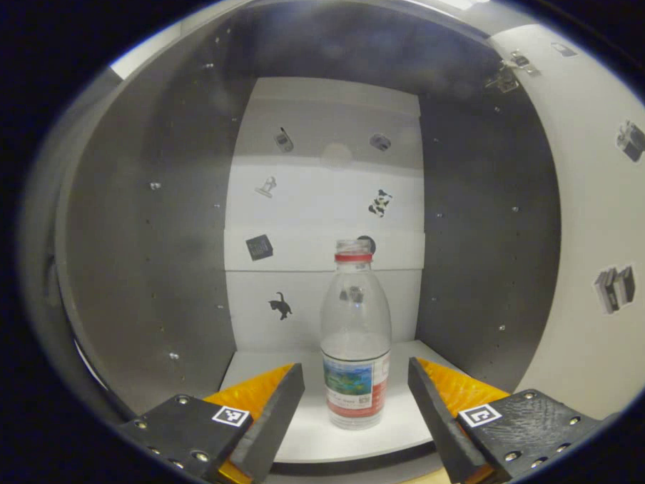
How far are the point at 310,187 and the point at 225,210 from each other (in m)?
0.15

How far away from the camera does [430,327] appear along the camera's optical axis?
34.7 centimetres

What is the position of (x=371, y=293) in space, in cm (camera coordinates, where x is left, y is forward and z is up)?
(-3.7, 16.7, -4.5)

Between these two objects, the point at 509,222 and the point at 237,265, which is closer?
the point at 509,222

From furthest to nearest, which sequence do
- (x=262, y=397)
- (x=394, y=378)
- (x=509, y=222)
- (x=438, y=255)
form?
1. (x=438, y=255)
2. (x=394, y=378)
3. (x=509, y=222)
4. (x=262, y=397)

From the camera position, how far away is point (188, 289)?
0.22 meters

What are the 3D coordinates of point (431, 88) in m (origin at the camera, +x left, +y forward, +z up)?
(-0.208, 0.333, 0.371)

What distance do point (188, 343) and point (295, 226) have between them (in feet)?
0.83

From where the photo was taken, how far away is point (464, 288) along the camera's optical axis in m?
0.27

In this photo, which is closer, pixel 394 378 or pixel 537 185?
pixel 537 185

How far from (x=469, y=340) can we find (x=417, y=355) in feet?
0.40

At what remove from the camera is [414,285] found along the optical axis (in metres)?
0.39

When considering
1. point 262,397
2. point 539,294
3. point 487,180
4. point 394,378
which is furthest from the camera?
point 394,378

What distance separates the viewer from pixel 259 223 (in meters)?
0.37

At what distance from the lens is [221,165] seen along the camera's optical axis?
12.24 inches

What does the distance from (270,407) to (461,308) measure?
0.30 m

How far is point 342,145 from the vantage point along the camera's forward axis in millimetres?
384

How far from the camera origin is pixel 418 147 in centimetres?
39.7

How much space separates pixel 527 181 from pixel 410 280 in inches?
11.12

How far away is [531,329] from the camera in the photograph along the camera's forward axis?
14.4 cm

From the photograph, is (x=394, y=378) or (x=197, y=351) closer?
(x=197, y=351)

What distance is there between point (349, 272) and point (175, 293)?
171 mm

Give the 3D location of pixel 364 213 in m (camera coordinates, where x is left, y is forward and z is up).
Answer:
(-0.071, 0.382, 0.057)
